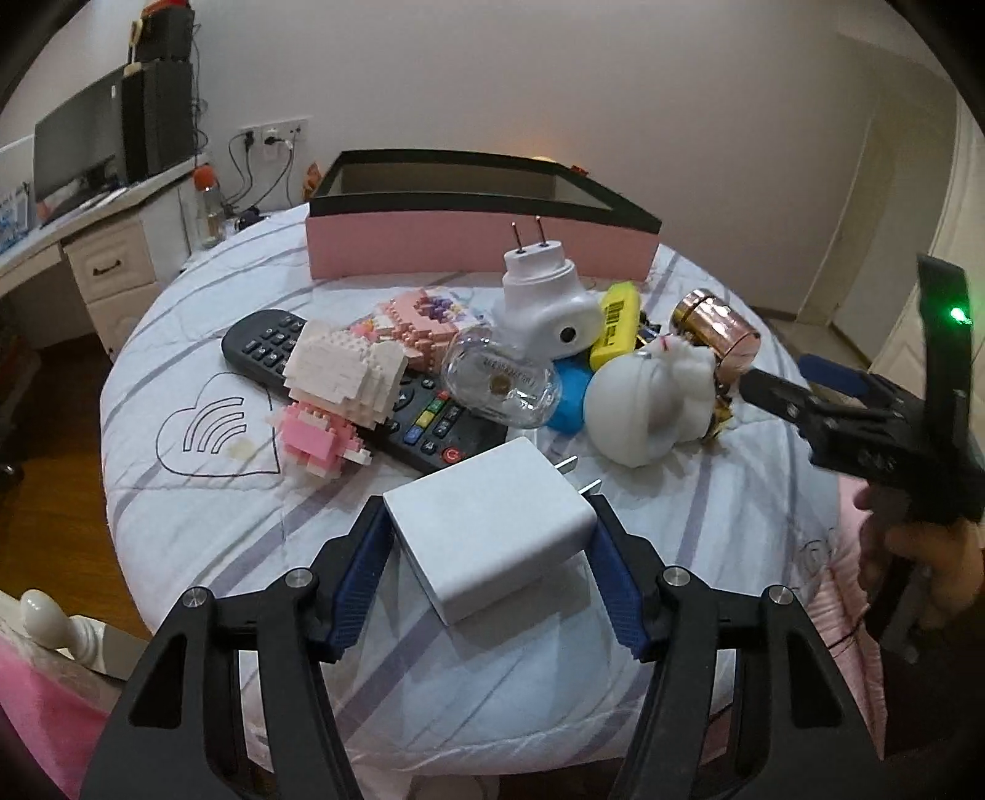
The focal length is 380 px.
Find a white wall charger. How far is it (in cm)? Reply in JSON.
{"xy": [493, 536], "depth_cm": 9.4}
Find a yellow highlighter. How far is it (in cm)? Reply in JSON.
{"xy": [616, 320], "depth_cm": 19.4}
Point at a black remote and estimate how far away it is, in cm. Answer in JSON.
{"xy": [265, 345], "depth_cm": 15.9}
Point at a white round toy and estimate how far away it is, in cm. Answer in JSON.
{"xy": [641, 400], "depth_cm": 13.3}
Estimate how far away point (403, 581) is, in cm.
10.8
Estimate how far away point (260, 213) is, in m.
1.076
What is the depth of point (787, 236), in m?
1.723
